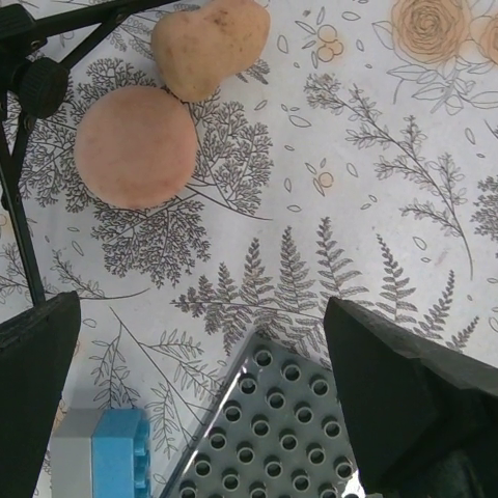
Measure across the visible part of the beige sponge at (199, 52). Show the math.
Actual span ≈ 5.3 cm
Endpoints: (157, 66), (269, 30)
Span in the image = √((269 - 157)² + (66 - 30)²) = 118 px
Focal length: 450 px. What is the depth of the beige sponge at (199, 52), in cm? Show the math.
Distance from the camera = focal length · actual span / span in the image = 450 · 5.3 / 118 = 20.2 cm
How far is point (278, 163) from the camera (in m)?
0.225
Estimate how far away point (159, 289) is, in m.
0.230
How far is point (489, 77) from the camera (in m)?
0.223
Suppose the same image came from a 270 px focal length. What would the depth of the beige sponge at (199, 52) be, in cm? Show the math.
Distance from the camera = focal length · actual span / span in the image = 270 · 5.3 / 118 = 12.1 cm
